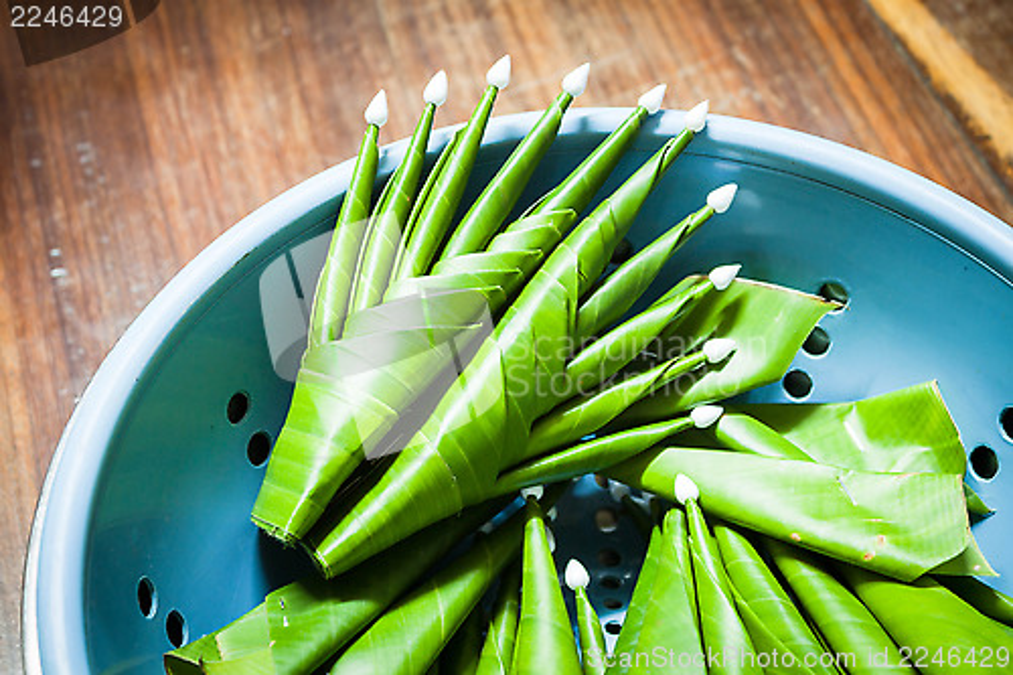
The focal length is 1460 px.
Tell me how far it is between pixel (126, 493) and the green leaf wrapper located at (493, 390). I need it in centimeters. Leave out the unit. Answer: 10.3
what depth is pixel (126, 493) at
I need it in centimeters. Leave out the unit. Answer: 39.4
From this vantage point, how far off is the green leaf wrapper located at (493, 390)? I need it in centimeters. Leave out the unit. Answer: 40.1
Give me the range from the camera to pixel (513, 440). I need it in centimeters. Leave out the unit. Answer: 40.9
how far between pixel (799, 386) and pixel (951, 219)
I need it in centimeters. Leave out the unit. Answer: 7.8
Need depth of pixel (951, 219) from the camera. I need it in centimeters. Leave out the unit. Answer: 42.8
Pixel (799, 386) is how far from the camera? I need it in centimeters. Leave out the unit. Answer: 47.6
